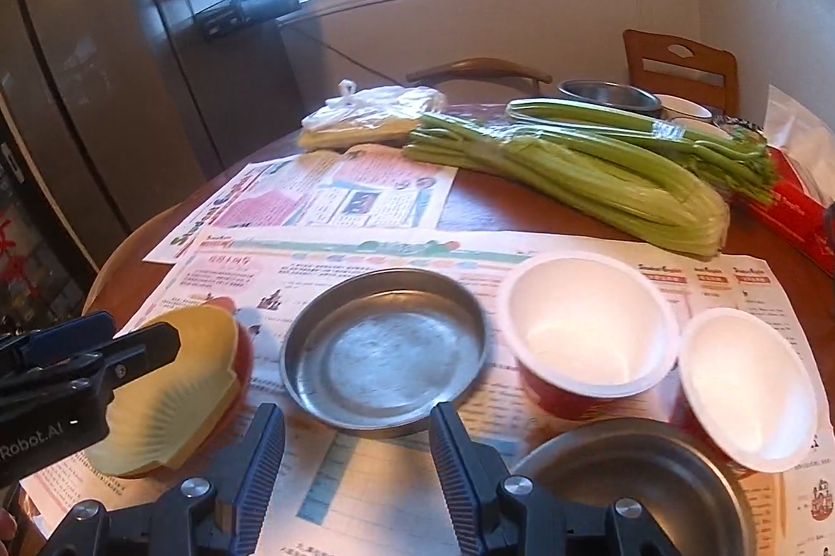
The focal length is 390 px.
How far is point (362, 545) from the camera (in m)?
0.173
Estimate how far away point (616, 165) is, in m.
0.287
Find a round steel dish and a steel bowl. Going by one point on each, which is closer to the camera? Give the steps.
Round steel dish: pixel (393, 343), depth ≈ 26.7 cm
Steel bowl: pixel (602, 93), depth ≈ 43.9 cm
Comparison: 26.7 < 43.9
Closer to the camera: round steel dish
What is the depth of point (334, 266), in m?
0.349
